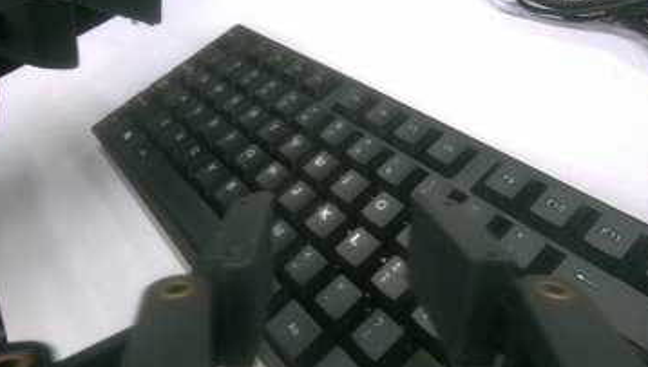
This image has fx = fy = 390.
Operator: I want to know how far the spot at pixel <567, 235> is from the spot at pixel <308, 232>. [millimetres]
Robot: 95
Operator: When you look at this picture and think about how far things are from the camera, which would you say is nearer, the spot at pixel <91, 143> or the spot at pixel <227, 161>?
Robot: spot at pixel <227, 161>
Operator: Work out which of the spot at pixel <567, 235> and the spot at pixel <422, 167> is closer to the camera.
Robot: spot at pixel <567, 235>
Operator: What's the distance from my viewpoint to the spot at pixel <587, 214>? [millimetres]
Robot: 142
Operator: depth of the spot at pixel <308, 232>
[millimetres]
Robot: 164
Operator: Range to the spot at pixel <429, 187>? [millimetres]
Robot: 162
